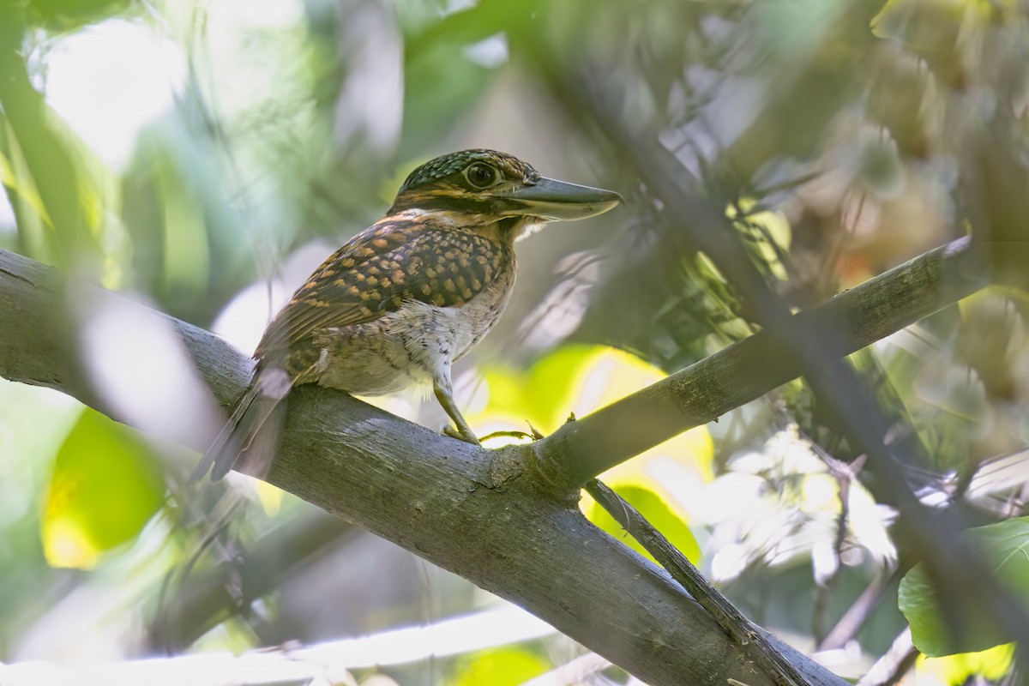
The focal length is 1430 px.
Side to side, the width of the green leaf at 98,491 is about 5.3 cm.
